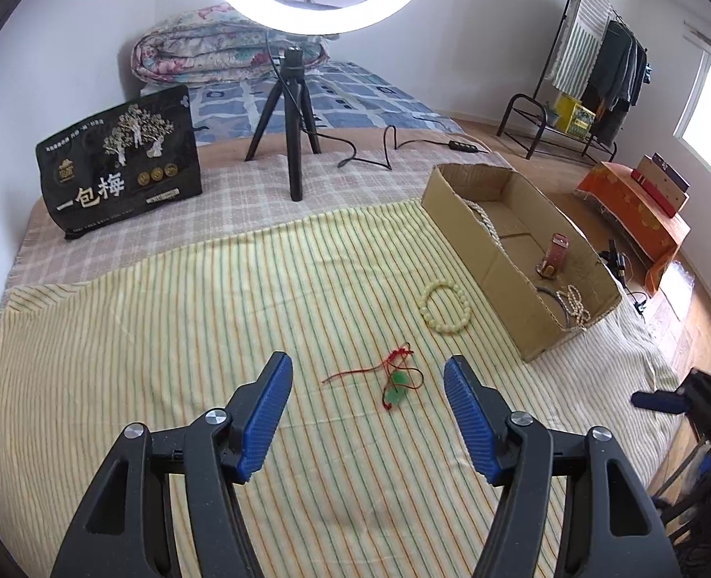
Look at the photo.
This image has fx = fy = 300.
For this image, determine the depth of the spot at pixel (509,438).
a: 67 millimetres
b: 145 millimetres
a
Tell me the distance from the camera to the spot at pixel (339,291).
a: 508 millimetres
b: 279 millimetres
b
quick q: the spot at pixel (221,278) farther from cam than the spot at pixel (368,490)?
a: No
b: Yes
b
